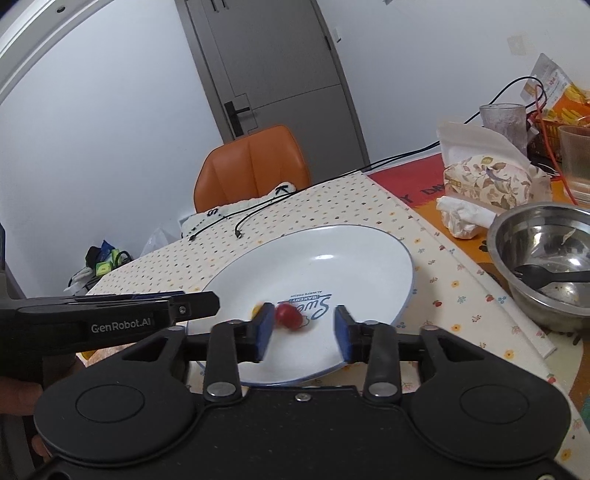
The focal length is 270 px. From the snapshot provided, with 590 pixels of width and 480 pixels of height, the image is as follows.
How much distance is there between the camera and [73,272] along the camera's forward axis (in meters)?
1.77

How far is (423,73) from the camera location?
0.84 meters

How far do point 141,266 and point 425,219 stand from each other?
1.899ft

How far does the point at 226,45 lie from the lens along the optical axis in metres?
1.37

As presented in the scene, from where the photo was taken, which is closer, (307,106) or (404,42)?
(404,42)

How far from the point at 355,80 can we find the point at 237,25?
860 mm

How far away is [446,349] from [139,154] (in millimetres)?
1997

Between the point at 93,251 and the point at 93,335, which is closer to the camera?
the point at 93,335

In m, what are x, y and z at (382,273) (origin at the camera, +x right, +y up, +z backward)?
(0.071, -0.026, -0.241)

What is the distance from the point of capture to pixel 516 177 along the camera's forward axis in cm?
23.0

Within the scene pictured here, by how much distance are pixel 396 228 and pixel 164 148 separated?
1746mm

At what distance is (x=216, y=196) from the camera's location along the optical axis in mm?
1011

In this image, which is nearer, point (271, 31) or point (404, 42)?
point (404, 42)

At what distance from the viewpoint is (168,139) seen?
157.0 cm

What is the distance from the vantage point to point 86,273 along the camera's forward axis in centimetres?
160.6

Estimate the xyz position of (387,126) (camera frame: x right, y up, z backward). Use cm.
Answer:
(45.1, 63.7, -134.8)

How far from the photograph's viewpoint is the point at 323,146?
1.76 meters
